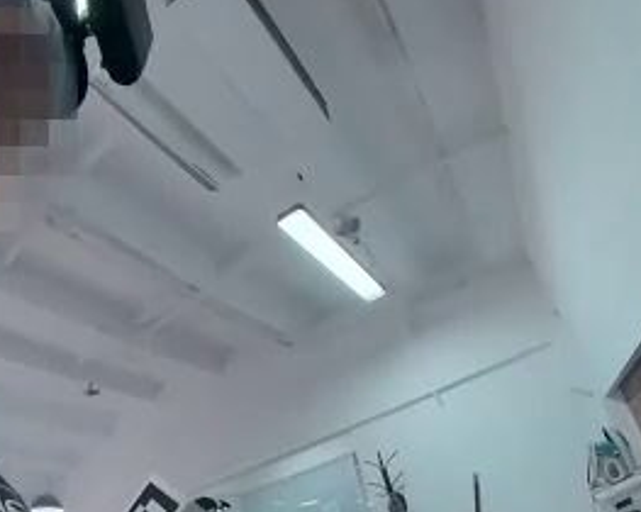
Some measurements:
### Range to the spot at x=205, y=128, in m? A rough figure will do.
roughly 2.1 m

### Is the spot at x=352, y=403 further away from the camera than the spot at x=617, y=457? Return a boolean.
true

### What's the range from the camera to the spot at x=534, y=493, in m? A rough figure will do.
roughly 2.3 m

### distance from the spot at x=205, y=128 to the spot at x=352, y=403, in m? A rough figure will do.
roughly 2.9 m

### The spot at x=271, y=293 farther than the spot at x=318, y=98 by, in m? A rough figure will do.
roughly 2.0 m

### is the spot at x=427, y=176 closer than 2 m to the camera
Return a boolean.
false

